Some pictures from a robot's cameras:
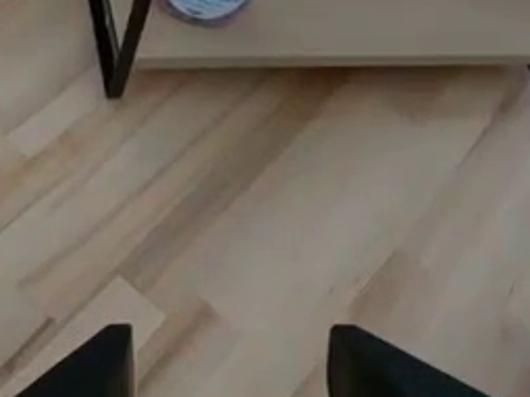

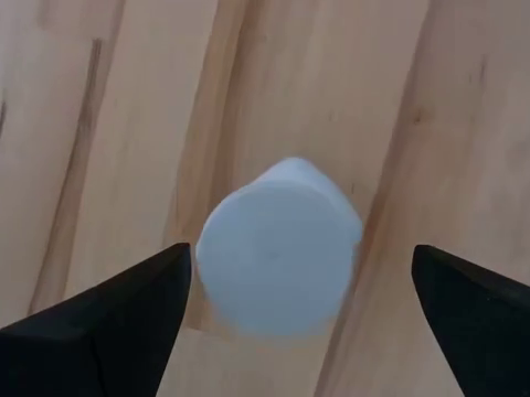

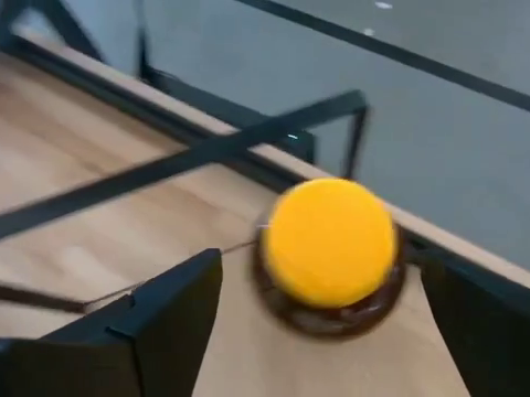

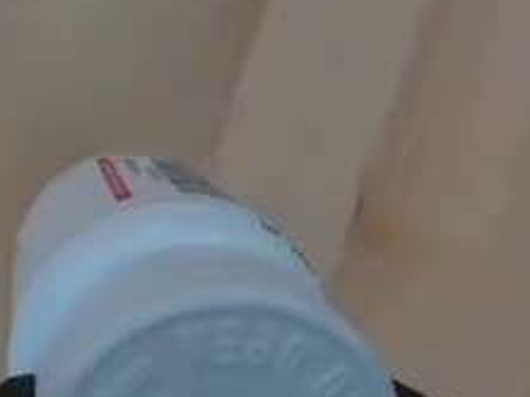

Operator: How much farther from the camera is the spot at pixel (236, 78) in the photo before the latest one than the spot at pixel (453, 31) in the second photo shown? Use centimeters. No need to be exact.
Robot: 134cm.
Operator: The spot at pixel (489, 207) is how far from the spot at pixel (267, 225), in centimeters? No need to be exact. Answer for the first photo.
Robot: About 19cm.
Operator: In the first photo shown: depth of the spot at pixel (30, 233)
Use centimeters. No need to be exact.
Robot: About 41cm.
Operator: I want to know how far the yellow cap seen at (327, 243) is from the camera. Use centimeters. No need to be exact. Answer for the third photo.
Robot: About 14cm.
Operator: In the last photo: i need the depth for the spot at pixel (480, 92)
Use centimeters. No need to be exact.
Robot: About 25cm.
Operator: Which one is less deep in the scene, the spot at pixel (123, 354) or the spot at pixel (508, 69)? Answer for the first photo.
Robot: The spot at pixel (123, 354).
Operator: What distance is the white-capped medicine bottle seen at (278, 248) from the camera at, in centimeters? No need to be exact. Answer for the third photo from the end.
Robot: About 9cm.
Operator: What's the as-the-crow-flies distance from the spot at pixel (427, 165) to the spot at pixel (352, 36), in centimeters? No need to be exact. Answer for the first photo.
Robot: About 12cm.
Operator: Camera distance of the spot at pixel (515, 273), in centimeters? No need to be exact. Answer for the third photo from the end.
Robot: About 16cm.
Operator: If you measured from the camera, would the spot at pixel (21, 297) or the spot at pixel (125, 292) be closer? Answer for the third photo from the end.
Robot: The spot at pixel (125, 292).
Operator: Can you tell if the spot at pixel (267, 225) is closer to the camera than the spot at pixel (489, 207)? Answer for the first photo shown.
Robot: Yes.
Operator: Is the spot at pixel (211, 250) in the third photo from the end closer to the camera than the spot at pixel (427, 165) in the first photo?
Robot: Yes.
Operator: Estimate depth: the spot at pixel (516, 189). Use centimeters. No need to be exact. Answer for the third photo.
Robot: About 120cm.
